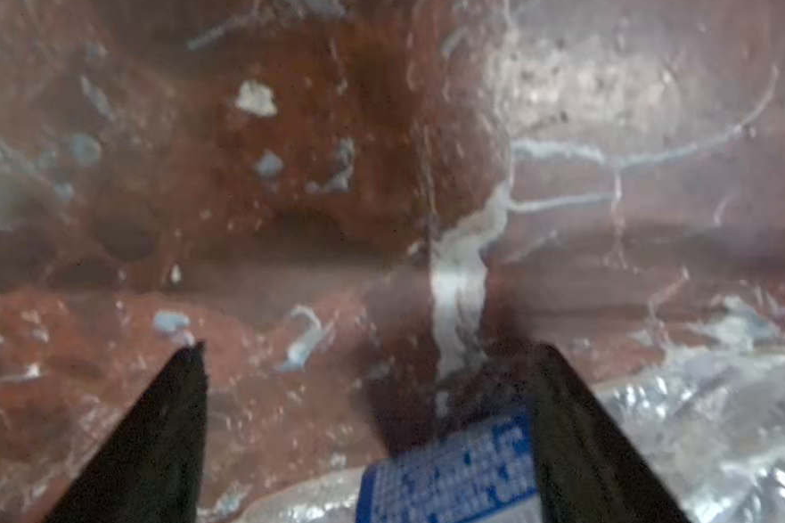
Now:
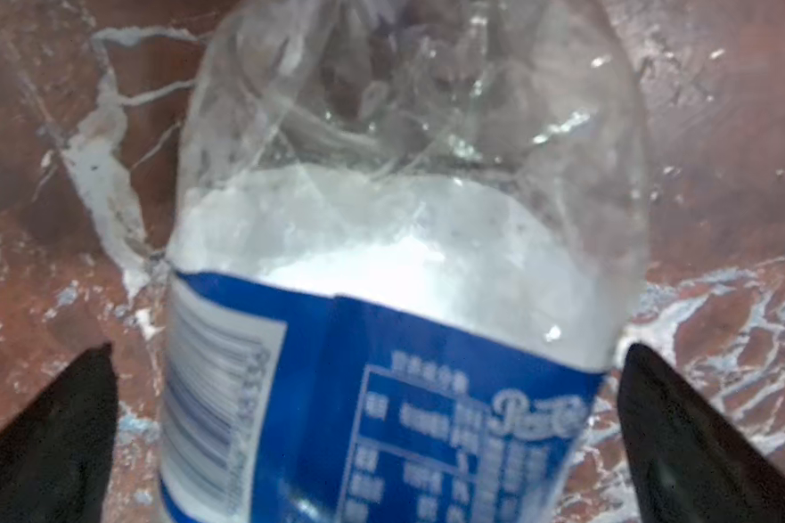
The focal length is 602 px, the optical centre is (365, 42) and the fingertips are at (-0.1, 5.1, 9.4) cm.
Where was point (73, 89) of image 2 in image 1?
[468, 188]
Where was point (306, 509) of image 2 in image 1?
out of view
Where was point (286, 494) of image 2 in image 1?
out of view
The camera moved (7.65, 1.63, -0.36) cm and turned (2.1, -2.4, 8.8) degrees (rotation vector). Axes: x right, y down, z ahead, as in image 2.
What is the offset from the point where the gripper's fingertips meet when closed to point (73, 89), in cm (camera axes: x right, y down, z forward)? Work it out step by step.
Match in image 1: (468, 188)
Lens distortion: small
Without the rotation = (468, 188) rotated by (-2.1, 2.4, -8.8) degrees = (518, 193)
Parallax in x = 518 - 73 = 445 px
Pixels from centre = 518 - 365 = 153 px
Depth = (focal length × move right - pixels from centre × move ahead) / parallax = (602 × 7.65 - 153 × (-0.36)) / 445 = (4605.3 - (-55.08)) / 445 = 4660.38 / 445 = 10.5 cm
Right of the camera = (x - centre x) × depth / focal length = (73 - 365) × 10.5 / 602 = -5.1 cm
Down from the camera = (y - centre y) × depth / focal length = (89 - 42) × 10.5 / 602 = 0.8 cm
Offset = (right, down, depth) - fingertips = (-5.1, 0.8, 10.5) - (-0.1, 5.1, 9.4) = (-5.0, -4.3, 1.1) cm
If I closed now, would that point be between the fingertips? no
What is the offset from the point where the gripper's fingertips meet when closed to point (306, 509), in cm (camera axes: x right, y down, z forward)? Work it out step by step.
Match in image 1: out of view, so can't triangulate
Depth ≈ 7.5 cm
Right of the camera ≈ -0.7 cm
Down from the camera ≈ 5.4 cm
Offset = (right, down, depth) - fingertips = (-0.7, 5.4, 7.5) - (-0.1, 5.1, 9.4) = (-0.6, 0.3, -1.9) cm
If I closed now, would that point be between the fingertips? yes
